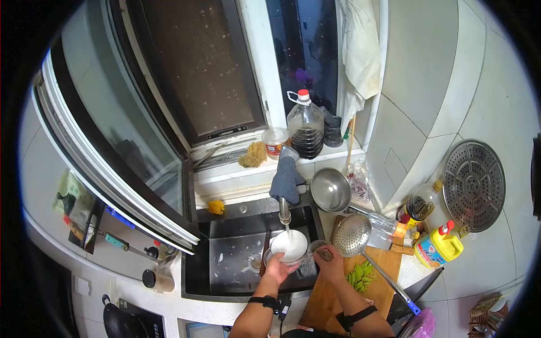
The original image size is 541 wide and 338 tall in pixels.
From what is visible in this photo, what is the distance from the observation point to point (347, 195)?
0.672 m

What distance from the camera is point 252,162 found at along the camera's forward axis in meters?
0.673

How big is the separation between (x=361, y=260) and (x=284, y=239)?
300mm

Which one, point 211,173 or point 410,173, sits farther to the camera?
point 211,173

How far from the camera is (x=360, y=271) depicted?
1.610 feet

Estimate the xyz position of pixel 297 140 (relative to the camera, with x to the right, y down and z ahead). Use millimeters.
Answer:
(64, -138, 635)

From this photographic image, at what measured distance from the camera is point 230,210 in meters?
0.771

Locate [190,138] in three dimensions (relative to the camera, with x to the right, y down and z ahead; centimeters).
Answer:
(-43.0, -18.6, 73.1)

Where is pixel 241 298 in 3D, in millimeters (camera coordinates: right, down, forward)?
(-149, 460, 521)

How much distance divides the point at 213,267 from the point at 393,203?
0.925 metres

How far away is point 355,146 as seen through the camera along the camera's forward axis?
0.700 m

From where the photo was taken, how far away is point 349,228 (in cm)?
56.7

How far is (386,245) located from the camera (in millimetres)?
529

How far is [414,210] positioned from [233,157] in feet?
2.540

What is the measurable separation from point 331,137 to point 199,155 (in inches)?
23.58

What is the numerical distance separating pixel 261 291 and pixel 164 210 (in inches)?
13.08

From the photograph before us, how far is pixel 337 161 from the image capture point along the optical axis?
821mm

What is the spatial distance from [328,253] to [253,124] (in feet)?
1.976

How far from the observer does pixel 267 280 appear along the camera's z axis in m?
0.434
